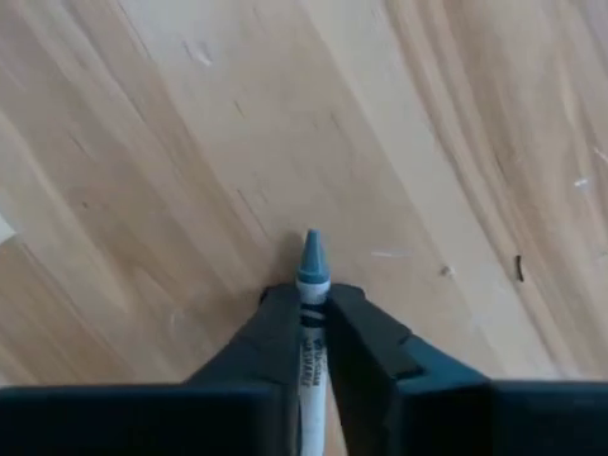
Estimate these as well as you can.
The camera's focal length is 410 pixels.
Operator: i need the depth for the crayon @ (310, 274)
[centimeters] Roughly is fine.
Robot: 9 centimeters
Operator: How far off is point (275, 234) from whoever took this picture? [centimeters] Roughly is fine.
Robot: 9 centimeters
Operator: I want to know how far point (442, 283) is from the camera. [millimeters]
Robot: 101 millimeters
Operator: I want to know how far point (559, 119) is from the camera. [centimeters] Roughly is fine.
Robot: 9 centimeters
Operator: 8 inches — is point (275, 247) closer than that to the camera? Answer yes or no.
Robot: yes
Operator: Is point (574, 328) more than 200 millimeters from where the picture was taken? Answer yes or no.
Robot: no
